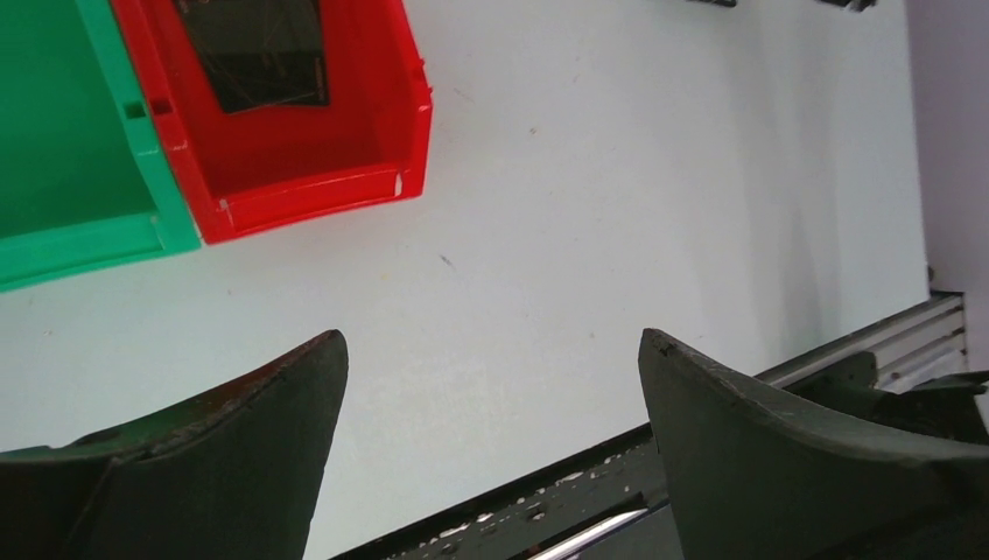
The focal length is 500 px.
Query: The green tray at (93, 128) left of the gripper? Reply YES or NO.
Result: YES
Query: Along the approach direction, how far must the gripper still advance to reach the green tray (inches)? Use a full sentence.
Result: The remaining forward travel before the fingers are even with the green tray is 5.6 inches.
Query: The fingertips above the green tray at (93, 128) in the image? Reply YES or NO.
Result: NO.
